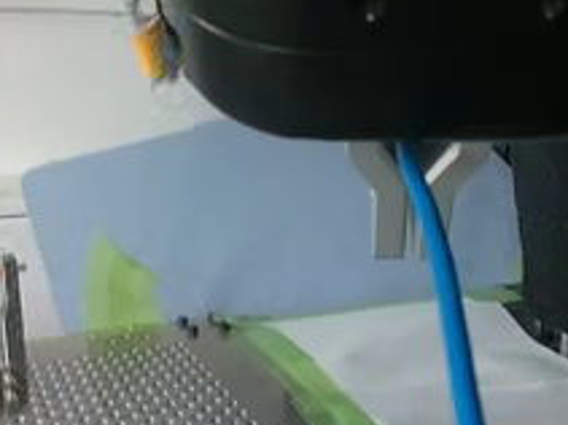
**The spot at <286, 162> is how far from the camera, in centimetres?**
roughly 117.4 cm

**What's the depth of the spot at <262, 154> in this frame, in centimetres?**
roughly 118.6 cm

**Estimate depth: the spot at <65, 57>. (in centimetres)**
roughly 137.2 cm

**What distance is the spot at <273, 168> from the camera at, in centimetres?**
roughly 116.4 cm

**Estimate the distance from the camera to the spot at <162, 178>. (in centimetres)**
roughly 114.1 cm

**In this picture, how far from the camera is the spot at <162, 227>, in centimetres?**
roughly 107.8 cm

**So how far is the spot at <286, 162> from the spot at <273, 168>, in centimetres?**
roughly 2.3 cm

